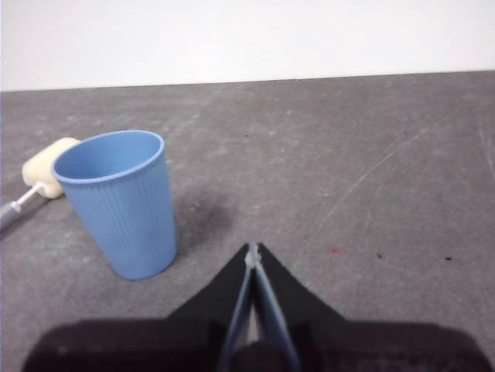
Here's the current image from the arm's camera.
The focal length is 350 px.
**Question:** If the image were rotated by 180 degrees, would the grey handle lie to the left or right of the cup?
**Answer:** right

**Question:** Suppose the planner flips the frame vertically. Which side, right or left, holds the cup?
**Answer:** left

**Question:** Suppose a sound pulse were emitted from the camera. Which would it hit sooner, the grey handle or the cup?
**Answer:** the cup

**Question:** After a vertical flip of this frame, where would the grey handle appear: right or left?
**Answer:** left

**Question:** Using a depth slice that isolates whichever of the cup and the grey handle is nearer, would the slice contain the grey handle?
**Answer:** no

